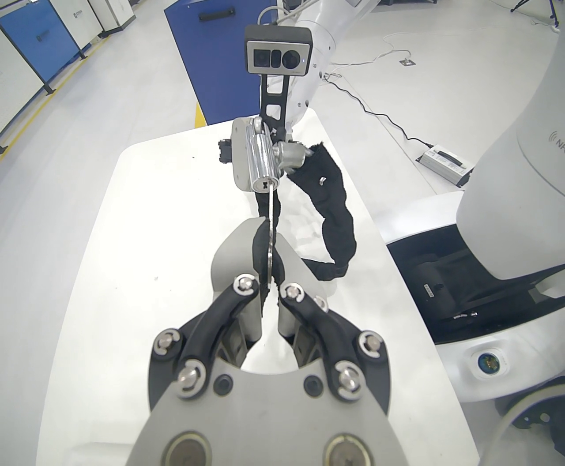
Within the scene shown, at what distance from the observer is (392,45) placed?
214.0 cm

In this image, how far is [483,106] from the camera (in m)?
1.466

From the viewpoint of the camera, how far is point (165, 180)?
0.528 meters

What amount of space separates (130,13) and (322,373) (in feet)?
22.876

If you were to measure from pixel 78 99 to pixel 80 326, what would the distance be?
372.1 centimetres

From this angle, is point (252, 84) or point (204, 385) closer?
point (204, 385)

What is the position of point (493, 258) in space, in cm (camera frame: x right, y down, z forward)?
(35.2, 3.4, 31.0)

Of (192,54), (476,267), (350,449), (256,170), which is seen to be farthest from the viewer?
(192,54)

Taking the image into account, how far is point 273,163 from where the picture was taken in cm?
13.3

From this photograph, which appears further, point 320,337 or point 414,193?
point 414,193

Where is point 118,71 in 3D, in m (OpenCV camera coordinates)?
(-2.210, -2.407, 2.856)

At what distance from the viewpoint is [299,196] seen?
44.1cm

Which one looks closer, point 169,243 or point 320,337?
point 320,337

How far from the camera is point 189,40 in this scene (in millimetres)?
817

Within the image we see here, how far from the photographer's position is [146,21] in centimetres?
405.9

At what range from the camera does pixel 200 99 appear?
3.404ft

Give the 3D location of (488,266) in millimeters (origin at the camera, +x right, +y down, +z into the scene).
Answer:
(362, 49, 326)

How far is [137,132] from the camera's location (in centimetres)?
188.8

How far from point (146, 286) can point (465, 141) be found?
6.253 ft

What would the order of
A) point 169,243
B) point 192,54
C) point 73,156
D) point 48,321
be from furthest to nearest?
point 73,156 → point 48,321 → point 192,54 → point 169,243

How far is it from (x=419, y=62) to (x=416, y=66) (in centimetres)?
9.2

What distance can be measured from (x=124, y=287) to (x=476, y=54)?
3.419m

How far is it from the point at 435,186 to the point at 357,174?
43.0 cm
